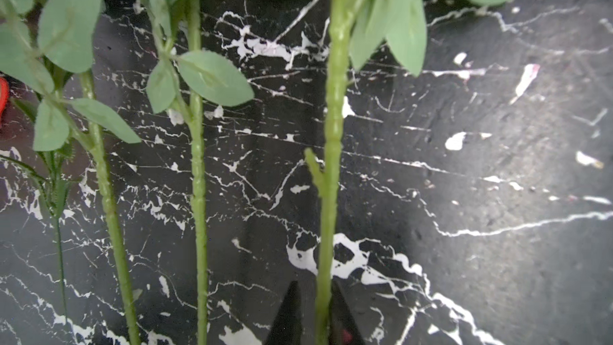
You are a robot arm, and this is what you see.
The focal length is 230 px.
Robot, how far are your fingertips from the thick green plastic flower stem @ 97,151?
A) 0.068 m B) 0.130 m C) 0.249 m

B

